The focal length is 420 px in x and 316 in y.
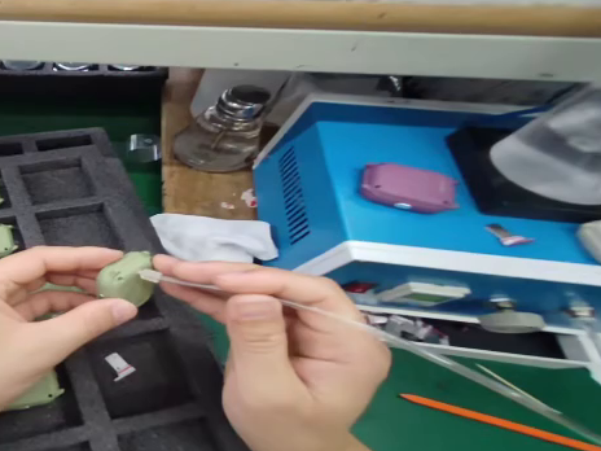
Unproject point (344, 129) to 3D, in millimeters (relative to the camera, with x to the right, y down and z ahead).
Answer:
(27, -91, 373)

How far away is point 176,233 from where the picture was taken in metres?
0.381

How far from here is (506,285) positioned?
39.3 centimetres

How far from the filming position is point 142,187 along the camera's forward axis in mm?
430

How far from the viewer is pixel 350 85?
591 mm

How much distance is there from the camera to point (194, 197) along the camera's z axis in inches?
16.62

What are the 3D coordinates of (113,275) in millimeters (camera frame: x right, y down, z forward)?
(-80, 33, 201)

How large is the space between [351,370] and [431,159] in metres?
0.220

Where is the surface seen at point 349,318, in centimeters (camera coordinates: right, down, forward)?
(1.8, 5.0, 21.2)

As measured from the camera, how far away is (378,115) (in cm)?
39.6

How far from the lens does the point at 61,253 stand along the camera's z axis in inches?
7.40

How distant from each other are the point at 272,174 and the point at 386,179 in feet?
0.383

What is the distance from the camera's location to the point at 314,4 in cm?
25.3

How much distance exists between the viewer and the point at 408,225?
0.330 meters
